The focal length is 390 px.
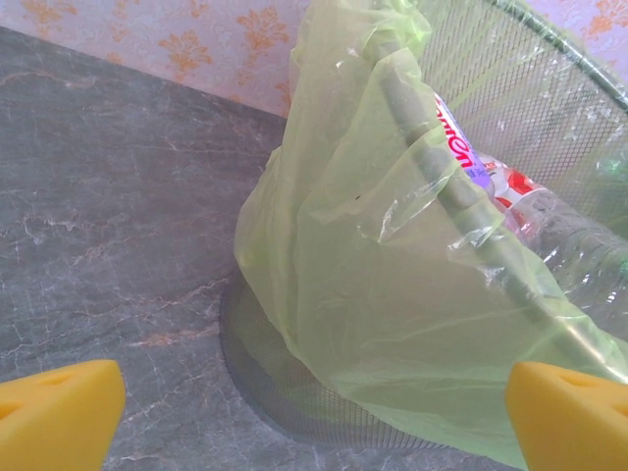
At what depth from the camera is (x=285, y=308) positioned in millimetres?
199

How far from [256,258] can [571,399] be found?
0.179 metres

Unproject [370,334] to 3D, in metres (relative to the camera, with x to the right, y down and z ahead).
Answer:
(0.021, 0.033, 0.131)

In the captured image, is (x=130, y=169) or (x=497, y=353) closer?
(x=497, y=353)

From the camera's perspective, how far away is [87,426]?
0.081 meters

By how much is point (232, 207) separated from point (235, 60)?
184 mm

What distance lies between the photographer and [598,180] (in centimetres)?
27.9

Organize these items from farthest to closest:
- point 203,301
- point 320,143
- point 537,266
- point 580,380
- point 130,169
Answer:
point 130,169 → point 203,301 → point 320,143 → point 537,266 → point 580,380

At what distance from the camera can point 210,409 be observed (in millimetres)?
306

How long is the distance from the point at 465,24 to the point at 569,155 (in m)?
0.132

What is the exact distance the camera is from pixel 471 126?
0.305 meters

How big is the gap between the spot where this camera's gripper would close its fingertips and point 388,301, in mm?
36

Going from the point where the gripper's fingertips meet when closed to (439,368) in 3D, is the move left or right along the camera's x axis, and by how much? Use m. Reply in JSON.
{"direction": "right", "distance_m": 0.039}

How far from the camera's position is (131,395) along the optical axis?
28.5cm

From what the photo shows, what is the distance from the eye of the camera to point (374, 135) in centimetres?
12.0

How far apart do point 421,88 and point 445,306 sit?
6.5cm

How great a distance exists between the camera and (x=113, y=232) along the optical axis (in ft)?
1.112

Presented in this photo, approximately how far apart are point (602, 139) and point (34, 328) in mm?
432

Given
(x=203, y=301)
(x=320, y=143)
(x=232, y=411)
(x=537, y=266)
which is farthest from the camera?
(x=203, y=301)

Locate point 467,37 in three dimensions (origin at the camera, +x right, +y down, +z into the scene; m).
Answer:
(0.103, -0.129, 0.249)

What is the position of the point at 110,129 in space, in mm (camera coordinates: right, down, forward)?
(-202, -109, 389)

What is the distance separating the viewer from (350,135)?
0.126 meters

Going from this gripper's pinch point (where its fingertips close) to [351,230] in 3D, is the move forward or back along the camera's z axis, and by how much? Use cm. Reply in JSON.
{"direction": "forward", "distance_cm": 2.5}

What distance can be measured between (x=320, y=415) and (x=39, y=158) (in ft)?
1.057

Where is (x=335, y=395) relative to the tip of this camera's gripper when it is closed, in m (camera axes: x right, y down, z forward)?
(0.013, 0.054, 0.122)

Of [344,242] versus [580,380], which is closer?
[580,380]

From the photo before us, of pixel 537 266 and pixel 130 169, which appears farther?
pixel 130 169
